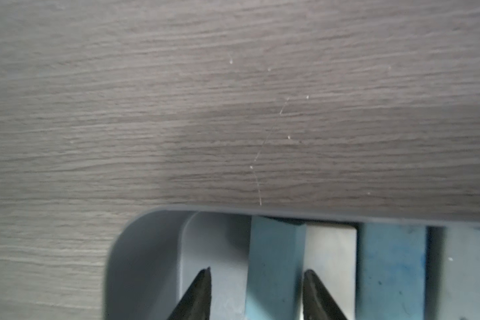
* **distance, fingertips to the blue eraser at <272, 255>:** 1.1cm
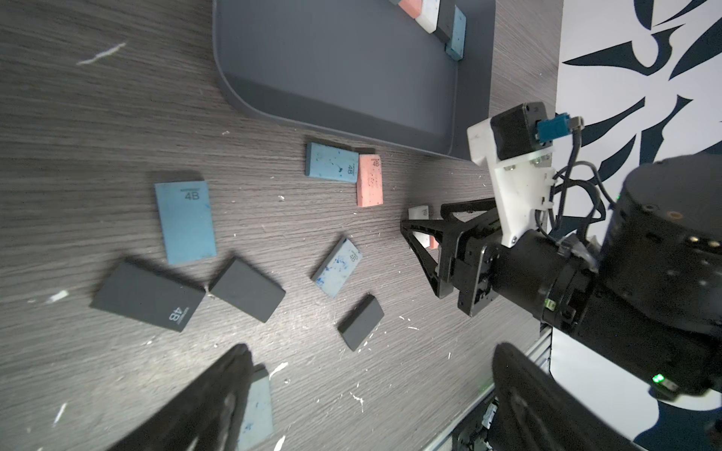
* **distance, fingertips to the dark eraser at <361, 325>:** 14.9cm
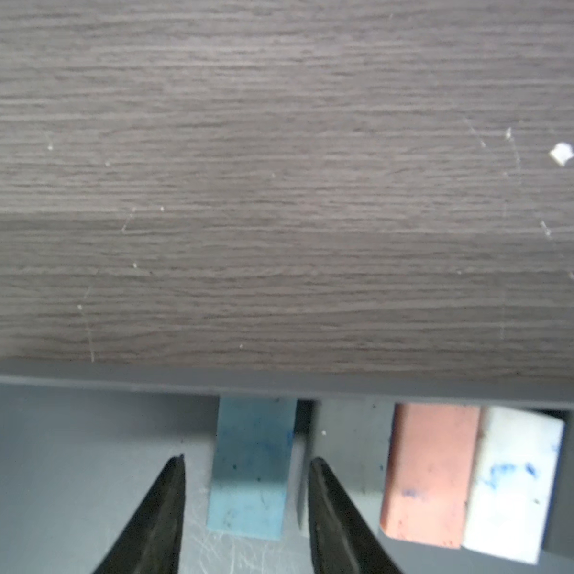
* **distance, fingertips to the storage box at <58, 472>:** 7.2cm
